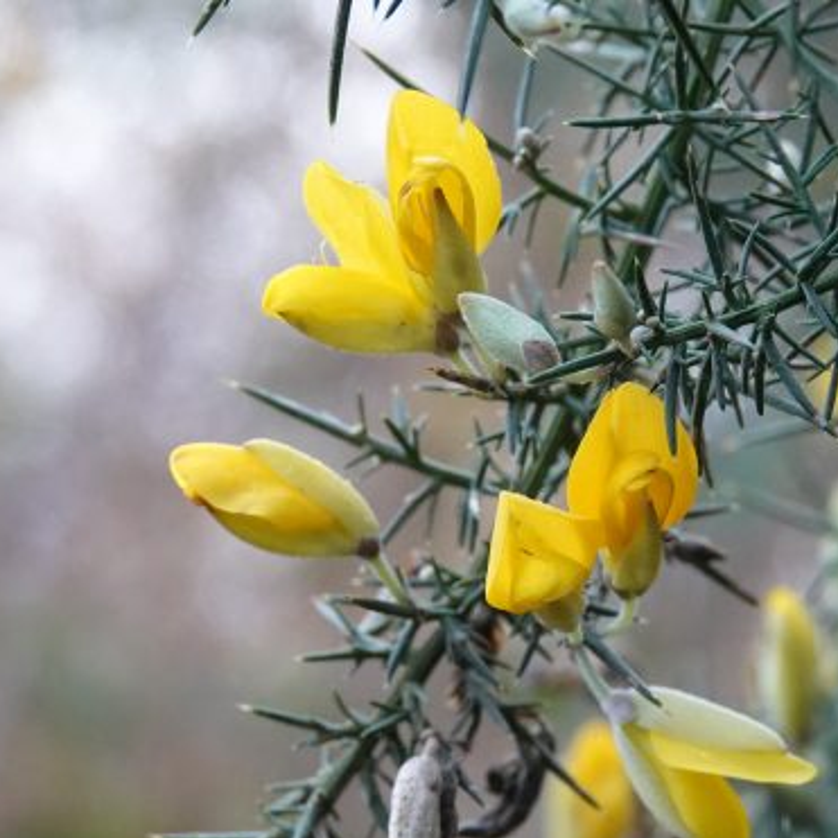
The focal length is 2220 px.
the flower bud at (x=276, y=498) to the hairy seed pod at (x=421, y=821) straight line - 2.9 cm
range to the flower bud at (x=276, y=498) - 17.4 cm
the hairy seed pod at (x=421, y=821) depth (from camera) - 16.3 cm
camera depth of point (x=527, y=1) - 18.7 cm
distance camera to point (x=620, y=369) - 16.4 cm
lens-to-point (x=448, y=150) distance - 16.9 cm
